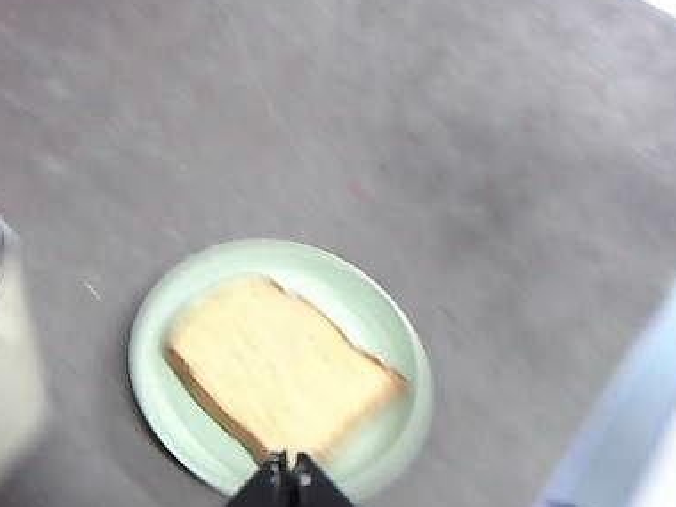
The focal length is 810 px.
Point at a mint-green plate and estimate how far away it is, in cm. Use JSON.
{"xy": [379, 449], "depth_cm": 54.2}
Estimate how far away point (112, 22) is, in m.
0.75
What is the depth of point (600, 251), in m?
0.68
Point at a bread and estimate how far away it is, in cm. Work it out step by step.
Position in the image: (253, 351)
Edge pixels: (201, 298), (348, 435)
Span in pixels = √((348 - 201)² + (435 - 298)²) = 201 px
True span ≈ 14.4 cm
Depth = focal length · true span / span in pixels = 810 · 14.4 / 201 = 58.0 cm
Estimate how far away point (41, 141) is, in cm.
65.9
